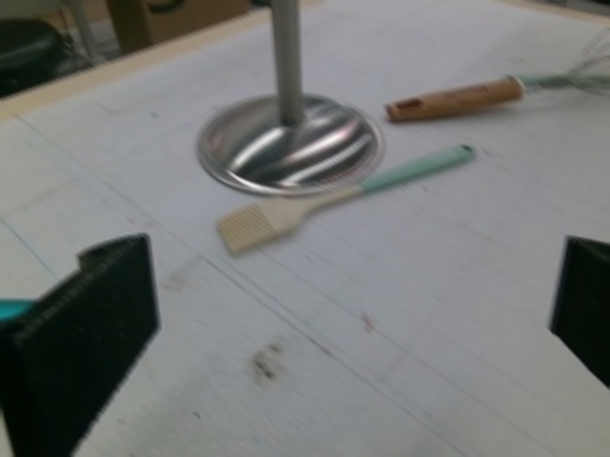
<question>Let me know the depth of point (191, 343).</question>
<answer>206 millimeters</answer>
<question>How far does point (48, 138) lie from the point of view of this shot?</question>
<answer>341 millimeters</answer>
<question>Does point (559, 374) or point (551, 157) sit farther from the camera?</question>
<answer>Point (551, 157)</answer>
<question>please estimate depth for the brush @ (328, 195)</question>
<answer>279 millimeters</answer>
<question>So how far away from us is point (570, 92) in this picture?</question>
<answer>393 millimeters</answer>
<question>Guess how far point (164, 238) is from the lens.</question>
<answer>257 millimeters</answer>
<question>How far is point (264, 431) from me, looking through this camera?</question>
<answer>176 millimeters</answer>
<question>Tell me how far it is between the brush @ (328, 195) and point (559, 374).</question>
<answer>164 millimeters</answer>
